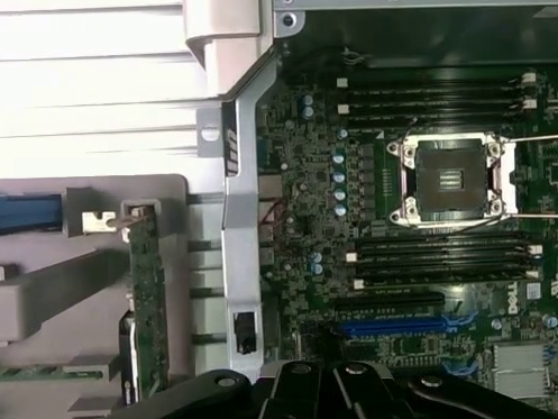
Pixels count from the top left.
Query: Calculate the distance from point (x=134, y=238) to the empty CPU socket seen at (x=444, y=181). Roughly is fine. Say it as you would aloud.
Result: Twenty-four centimetres
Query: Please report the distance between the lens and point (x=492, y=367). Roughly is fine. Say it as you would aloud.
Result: Thirty-six centimetres
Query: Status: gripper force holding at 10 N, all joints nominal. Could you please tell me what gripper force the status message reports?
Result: 10 N
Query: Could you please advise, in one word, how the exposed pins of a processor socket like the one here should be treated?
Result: Gently
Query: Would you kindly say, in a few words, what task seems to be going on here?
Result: Computer assembly or disassembly
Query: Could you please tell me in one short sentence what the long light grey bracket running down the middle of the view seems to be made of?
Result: It seems to be made of metal.
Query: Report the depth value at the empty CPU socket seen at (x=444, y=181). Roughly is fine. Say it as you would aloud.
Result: Thirty-five centimetres
